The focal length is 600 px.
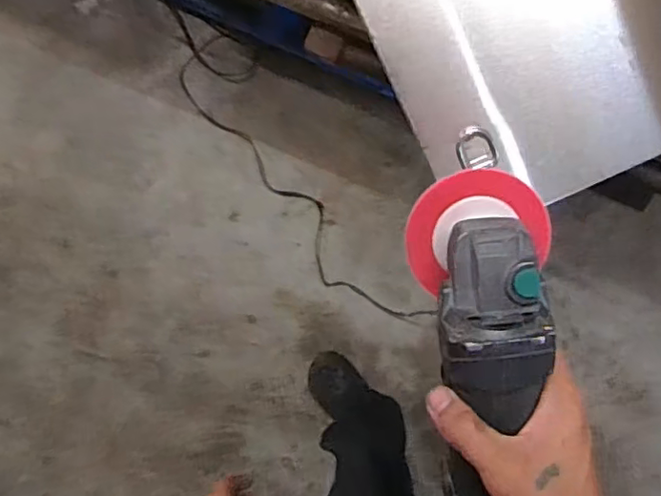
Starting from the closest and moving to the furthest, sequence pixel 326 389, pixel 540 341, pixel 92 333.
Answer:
pixel 540 341, pixel 326 389, pixel 92 333

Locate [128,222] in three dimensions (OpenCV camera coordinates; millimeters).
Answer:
(-502, -67, 1667)

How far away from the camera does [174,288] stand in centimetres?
154.5

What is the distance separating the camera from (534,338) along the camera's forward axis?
0.322 metres

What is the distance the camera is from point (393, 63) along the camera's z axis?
17.15 inches

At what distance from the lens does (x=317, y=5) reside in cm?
64.3

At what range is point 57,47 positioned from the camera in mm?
1554

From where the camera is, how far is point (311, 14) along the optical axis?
0.656 m

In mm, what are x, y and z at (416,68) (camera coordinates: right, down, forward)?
(65, -134, 438)

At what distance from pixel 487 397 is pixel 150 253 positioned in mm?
1304

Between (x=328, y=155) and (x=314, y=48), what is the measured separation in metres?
0.720

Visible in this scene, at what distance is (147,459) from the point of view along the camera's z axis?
5.366ft

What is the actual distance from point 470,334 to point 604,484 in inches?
47.63

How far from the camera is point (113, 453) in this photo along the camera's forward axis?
1629 millimetres

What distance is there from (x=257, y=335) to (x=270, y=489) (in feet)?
1.317

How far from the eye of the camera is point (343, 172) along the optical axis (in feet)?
4.608

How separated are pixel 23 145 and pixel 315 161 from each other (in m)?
0.707

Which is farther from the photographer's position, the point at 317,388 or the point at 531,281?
the point at 317,388

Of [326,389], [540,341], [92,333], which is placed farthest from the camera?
[92,333]

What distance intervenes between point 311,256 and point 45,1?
0.853 m

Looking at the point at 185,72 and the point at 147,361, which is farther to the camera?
the point at 147,361

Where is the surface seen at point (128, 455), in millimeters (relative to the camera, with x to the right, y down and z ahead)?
(-485, 514, 1630)

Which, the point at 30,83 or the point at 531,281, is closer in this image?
the point at 531,281
